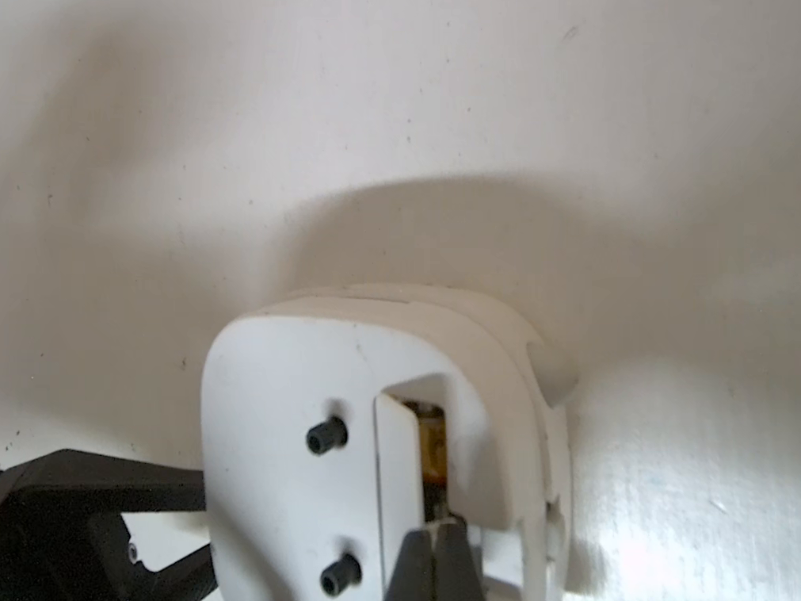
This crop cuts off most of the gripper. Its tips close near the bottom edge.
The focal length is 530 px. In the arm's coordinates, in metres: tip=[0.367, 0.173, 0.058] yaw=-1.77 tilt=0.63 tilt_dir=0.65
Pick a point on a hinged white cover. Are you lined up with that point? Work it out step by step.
Hinged white cover: at (398, 475)
Spot straight below the gripper: (516, 459)
Gap right in the image: about -0.010 m
Gap up in the image: about 0.010 m, after correcting for the viewing angle (in raw pixels, the point is below the landing spot)
Image right, in the arm's axes = (cos(yaw), sin(yaw)) = (cos(-1.77), sin(-1.77)) = (-0.198, -0.980)
Image up, in the arm's axes = (-sin(yaw), cos(yaw)) = (0.980, -0.198)
Move = gap right * image right + gap up * image up = -0.010 * (-0.198, -0.980) + 0.010 * (0.980, -0.198) = (0.012, 0.008) m
Target = tip + move = (0.367, 0.173) + (0.012, 0.008) = (0.379, 0.181) m
Distance to move = sqrt(0.012^2 + 0.008^2) = 0.014 m
Lined up (within 0.02 m)? 0.014 < 0.02, so yes
